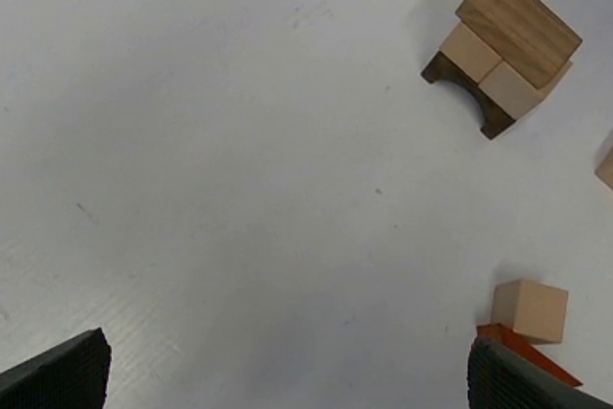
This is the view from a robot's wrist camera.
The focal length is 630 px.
Starting from the brown rectangular block near (500, 11), which way in the image do you go to reach the tan cube near (529, 307): up or down?
down
Quick one: is the gripper right or left of the tan cube near (529, 307) in the frame?
left
Is the end effector positioned to the right of the brown rectangular block near (500, 11)? True or false?
False
